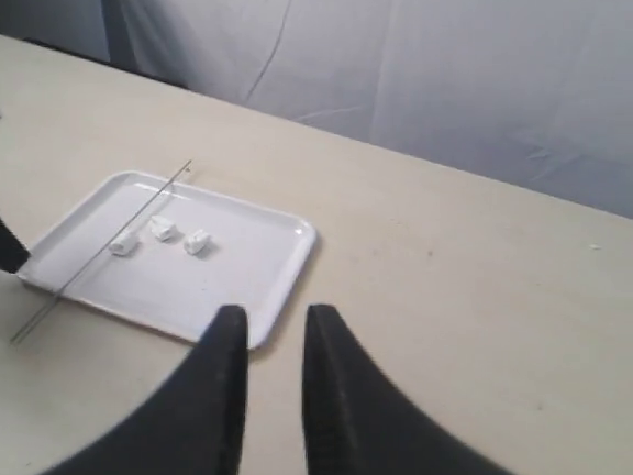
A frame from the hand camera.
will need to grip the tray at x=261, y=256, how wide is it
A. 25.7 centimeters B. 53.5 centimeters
A

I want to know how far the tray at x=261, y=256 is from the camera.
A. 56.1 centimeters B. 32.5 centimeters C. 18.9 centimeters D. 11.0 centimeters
A

